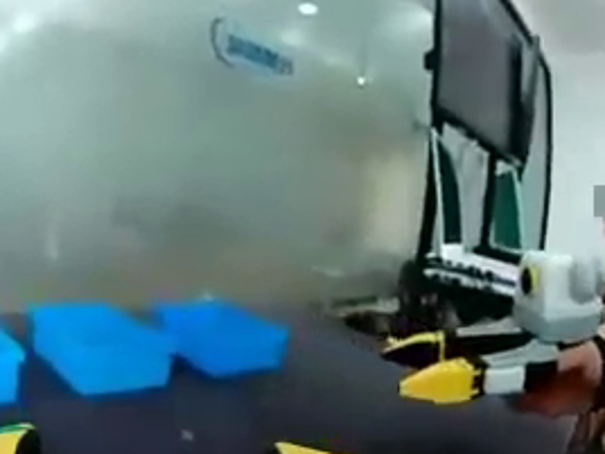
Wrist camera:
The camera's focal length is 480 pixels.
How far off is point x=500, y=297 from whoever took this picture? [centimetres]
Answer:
84.0
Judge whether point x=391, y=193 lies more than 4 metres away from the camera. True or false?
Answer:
false
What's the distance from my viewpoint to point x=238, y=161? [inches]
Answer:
37.7
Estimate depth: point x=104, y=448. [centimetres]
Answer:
33.6
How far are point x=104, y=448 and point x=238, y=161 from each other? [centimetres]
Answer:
69.9
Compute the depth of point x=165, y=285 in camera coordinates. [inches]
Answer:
33.7
